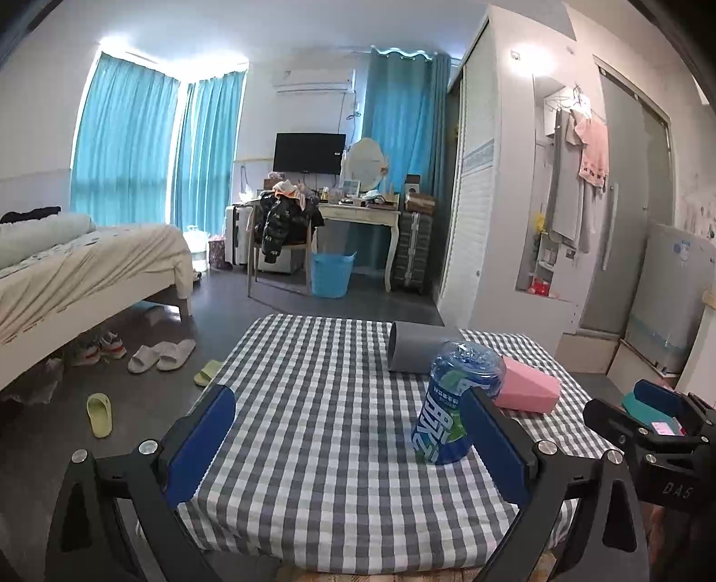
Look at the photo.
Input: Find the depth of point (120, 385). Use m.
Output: ~0.84 m
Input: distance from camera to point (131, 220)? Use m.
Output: ~2.34 m
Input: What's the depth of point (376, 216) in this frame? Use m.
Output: ~2.33 m
